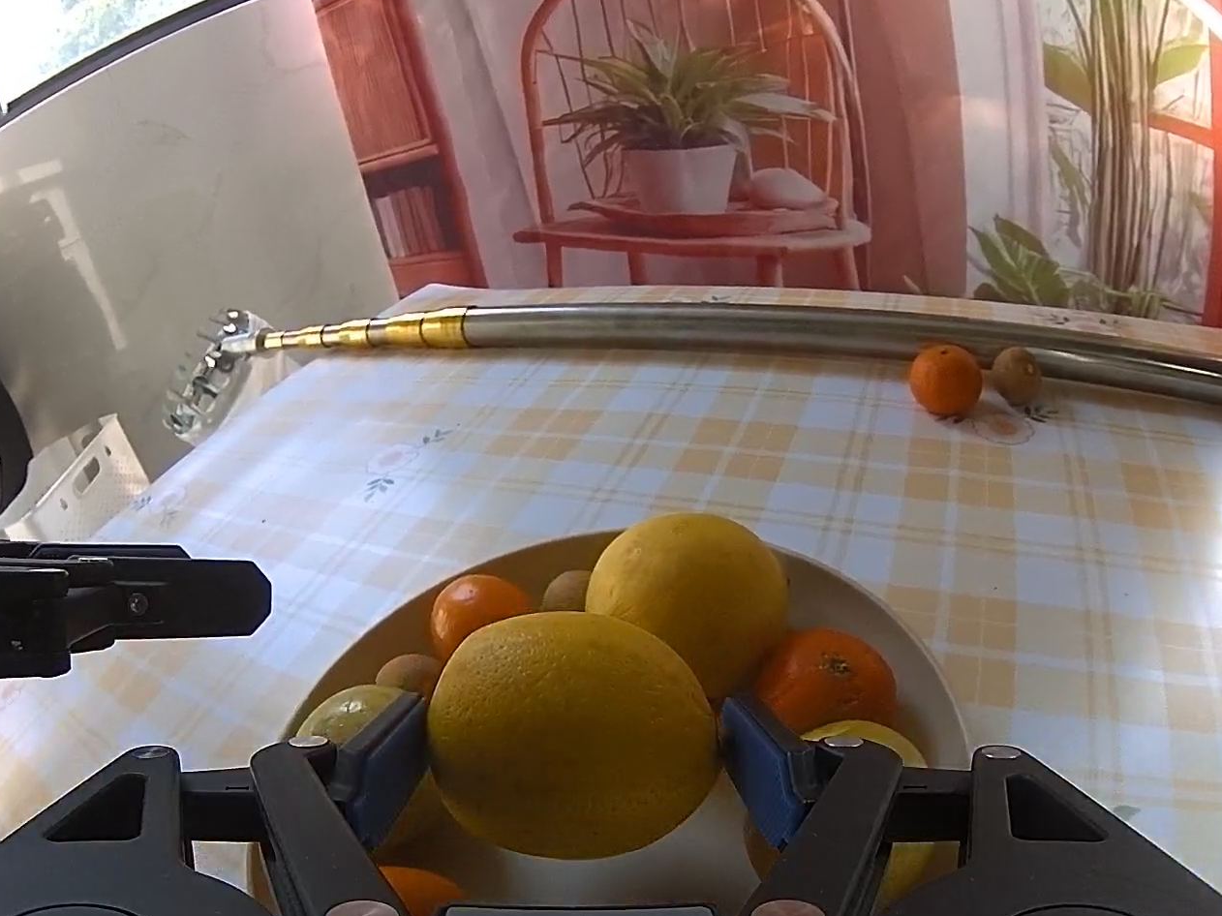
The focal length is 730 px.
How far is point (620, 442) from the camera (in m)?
0.360
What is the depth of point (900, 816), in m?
0.082
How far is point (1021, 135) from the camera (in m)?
0.541
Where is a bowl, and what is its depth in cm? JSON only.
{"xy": [698, 863], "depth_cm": 17.4}
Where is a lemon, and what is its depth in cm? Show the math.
Position in the image: (569, 728)
Endpoints: (429, 748), (714, 722)
Size in the image = √((714 - 429)² + (748 - 722)²) = 286 px
Real size ≈ 4.9 cm
Depth = focal length · real size / size in the image = 730 · 4.9 / 286 = 12.5 cm
